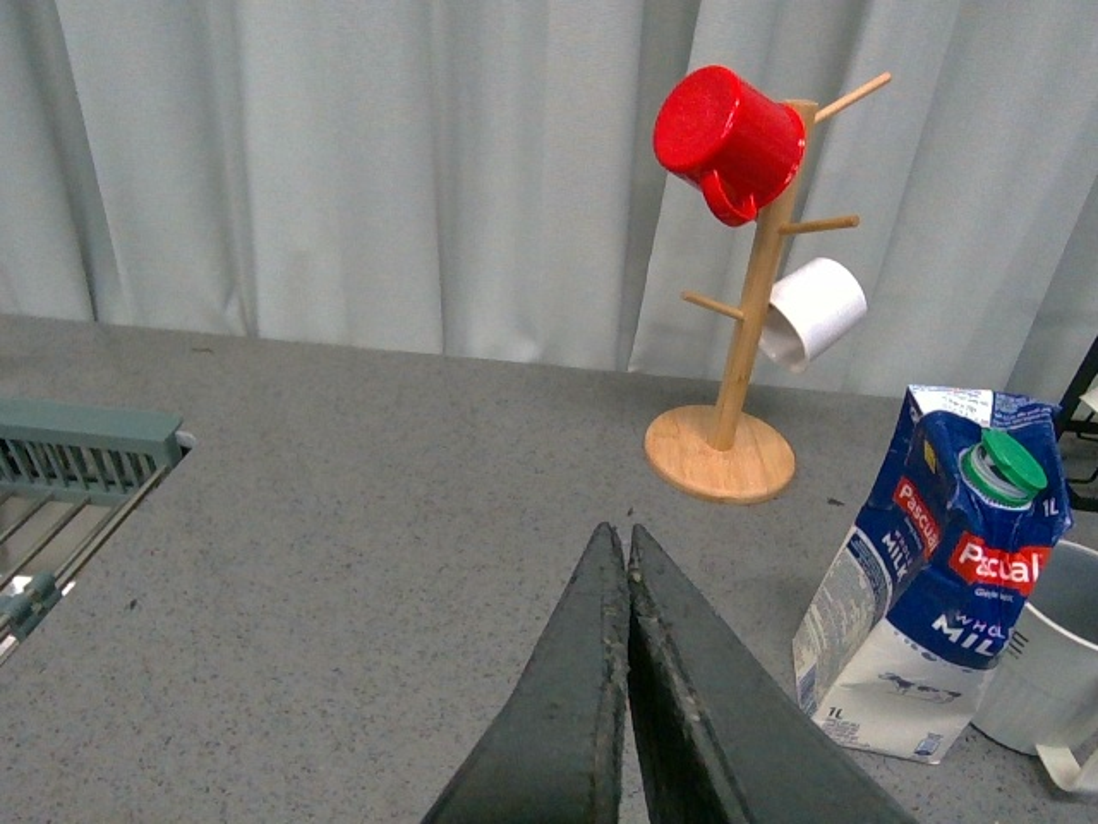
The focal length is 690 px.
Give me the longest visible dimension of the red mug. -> 9.1 centimeters.
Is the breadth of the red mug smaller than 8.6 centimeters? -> Yes.
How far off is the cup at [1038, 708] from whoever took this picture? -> 36.2 centimeters.
